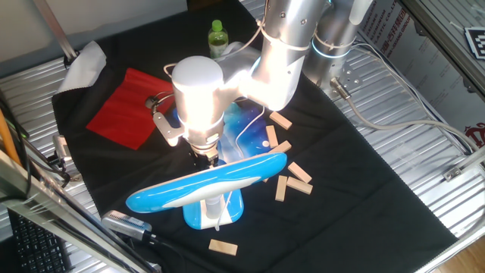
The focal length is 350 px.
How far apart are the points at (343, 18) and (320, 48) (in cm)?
13.6
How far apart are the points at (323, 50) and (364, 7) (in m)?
0.192
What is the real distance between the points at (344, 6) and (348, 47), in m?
0.176
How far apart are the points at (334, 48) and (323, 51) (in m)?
0.039
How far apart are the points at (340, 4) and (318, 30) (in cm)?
13.1
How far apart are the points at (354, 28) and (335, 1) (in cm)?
11.4
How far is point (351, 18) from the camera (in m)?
0.947
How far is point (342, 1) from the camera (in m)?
0.910
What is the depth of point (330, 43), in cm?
104.2
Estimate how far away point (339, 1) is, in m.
0.916
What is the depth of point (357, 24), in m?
0.990
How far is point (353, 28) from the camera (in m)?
0.992
